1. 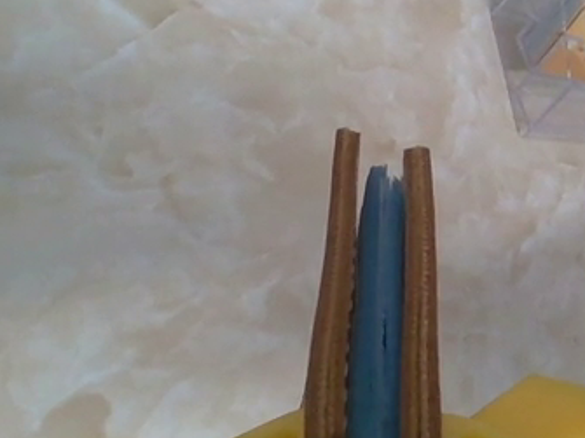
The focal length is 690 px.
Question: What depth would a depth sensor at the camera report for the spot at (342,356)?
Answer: 7.3 cm or so.

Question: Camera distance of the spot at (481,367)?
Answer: The depth is 37.9 cm.

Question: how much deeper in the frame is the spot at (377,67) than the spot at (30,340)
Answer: It's 13.0 cm farther away.

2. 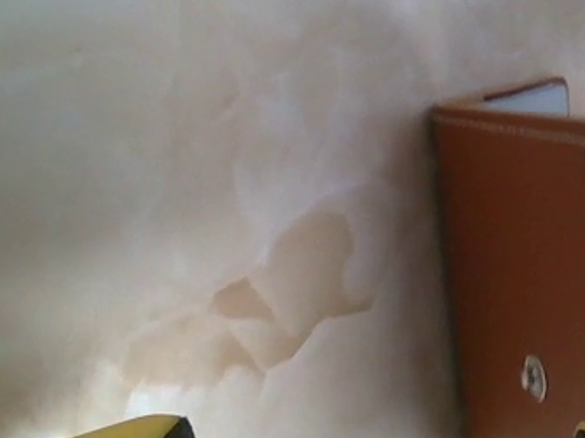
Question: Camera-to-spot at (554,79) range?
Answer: It's 22.5 cm away.

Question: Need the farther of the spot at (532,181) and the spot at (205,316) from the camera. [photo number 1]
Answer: That would be the spot at (532,181).

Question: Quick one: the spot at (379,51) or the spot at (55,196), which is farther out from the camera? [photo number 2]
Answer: Looks like the spot at (379,51).

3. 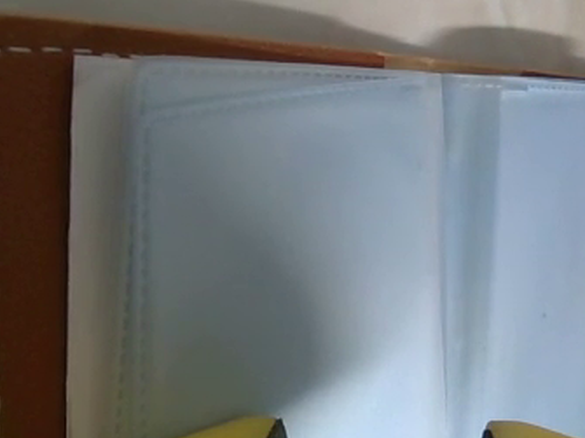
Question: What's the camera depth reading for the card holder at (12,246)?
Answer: About 7.2 cm from the camera.

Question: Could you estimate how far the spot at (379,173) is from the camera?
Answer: Estimated at 9.8 cm.

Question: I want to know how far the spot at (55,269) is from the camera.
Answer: Approximately 7.4 cm.

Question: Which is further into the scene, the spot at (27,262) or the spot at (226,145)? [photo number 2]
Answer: Probably the spot at (226,145).

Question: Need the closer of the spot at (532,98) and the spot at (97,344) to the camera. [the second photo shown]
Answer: The spot at (97,344), by the look of it.

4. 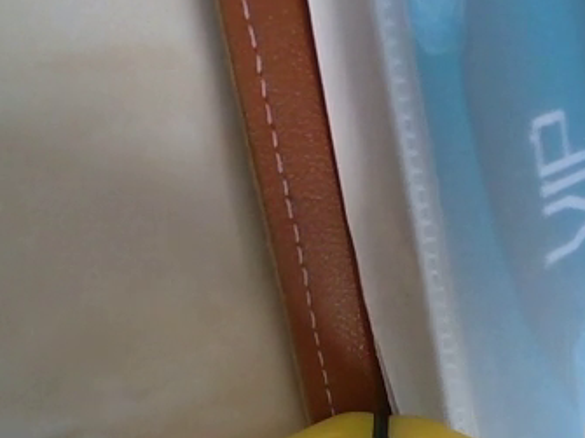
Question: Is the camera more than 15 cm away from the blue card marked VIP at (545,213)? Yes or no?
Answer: no

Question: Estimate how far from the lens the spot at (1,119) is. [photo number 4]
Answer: Depth: 7.4 cm.

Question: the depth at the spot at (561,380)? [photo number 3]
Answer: It's about 14.5 cm away.

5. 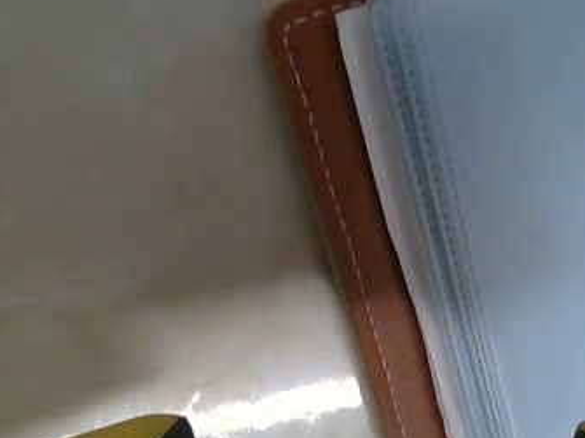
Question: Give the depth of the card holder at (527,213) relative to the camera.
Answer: Somewhere near 11.1 cm.

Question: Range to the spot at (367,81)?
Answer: Around 10.0 cm.

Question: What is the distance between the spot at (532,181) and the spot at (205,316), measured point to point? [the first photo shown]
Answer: ~25.0 cm

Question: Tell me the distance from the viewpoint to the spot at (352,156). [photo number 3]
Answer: Roughly 9.4 cm.

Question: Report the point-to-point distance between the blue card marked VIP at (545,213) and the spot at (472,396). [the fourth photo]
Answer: Looks like 2.6 cm.

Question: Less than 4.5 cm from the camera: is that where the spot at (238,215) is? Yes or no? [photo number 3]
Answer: no

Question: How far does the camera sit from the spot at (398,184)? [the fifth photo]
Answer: Estimated at 10.5 cm.

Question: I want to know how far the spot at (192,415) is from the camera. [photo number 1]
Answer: The depth is 29.1 cm.

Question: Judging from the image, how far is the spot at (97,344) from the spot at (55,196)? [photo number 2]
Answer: Around 2.4 cm, point to point.

